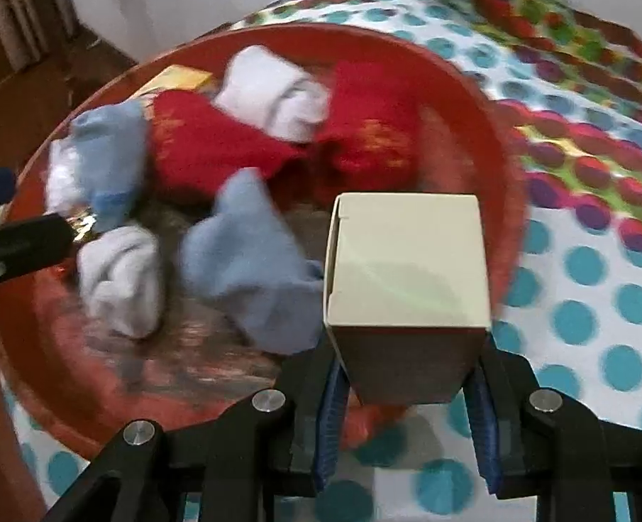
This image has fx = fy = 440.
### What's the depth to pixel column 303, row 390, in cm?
8.8cm.

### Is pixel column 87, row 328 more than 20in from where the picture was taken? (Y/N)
N.

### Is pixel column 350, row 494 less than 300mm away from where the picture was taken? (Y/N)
Y.

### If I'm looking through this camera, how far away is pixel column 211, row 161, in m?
0.213m.

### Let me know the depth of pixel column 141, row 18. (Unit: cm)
116.6cm.

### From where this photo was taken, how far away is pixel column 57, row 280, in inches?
9.7in.

